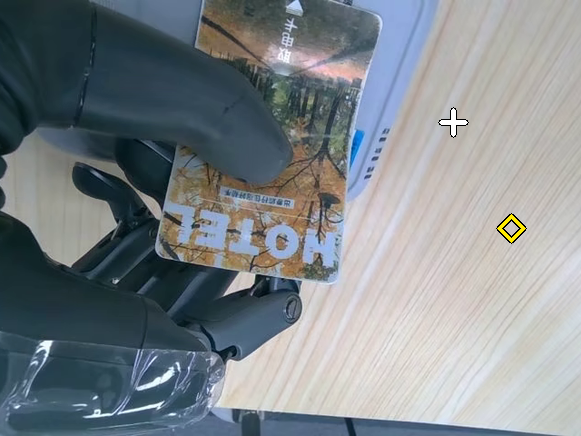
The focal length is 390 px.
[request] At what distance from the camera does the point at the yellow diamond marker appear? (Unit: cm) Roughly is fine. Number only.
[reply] 20
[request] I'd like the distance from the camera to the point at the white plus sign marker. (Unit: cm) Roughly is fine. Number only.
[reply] 16
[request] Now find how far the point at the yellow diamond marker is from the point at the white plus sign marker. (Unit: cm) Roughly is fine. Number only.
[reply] 7
